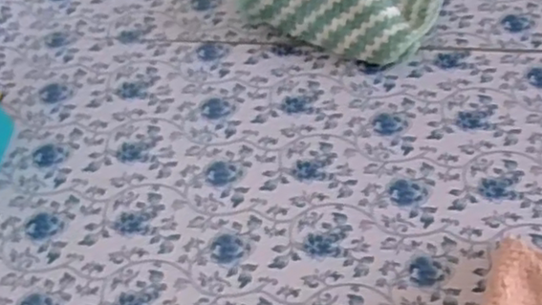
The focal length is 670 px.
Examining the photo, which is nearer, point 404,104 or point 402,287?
point 402,287

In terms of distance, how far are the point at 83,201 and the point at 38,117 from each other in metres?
0.092

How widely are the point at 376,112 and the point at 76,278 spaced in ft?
0.793

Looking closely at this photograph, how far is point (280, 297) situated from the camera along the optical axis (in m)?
0.436

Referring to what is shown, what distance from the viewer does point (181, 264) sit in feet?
1.511

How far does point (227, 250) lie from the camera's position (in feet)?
1.515

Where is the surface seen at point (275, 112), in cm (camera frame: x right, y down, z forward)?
(0.5, -3.1, 52.2)

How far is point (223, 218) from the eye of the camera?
0.476 metres

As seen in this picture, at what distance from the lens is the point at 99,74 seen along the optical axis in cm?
56.5

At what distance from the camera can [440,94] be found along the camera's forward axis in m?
0.511

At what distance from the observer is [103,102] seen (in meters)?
0.548

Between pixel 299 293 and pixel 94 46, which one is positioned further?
pixel 94 46

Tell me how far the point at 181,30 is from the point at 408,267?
11.29 inches

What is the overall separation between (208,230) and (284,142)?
0.087 metres

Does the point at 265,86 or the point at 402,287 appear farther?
the point at 265,86

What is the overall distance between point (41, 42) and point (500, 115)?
15.24 inches

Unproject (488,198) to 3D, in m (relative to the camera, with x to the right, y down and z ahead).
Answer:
(0.152, 0.032, 0.455)

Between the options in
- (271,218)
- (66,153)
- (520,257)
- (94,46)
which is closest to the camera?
(520,257)

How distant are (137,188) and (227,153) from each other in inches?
2.73

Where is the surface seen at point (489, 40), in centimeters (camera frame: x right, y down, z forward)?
(18.0, -9.2, 53.5)

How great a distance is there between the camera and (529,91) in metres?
0.500

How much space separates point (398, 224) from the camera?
454 millimetres

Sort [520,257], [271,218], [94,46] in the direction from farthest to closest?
[94,46] > [271,218] > [520,257]
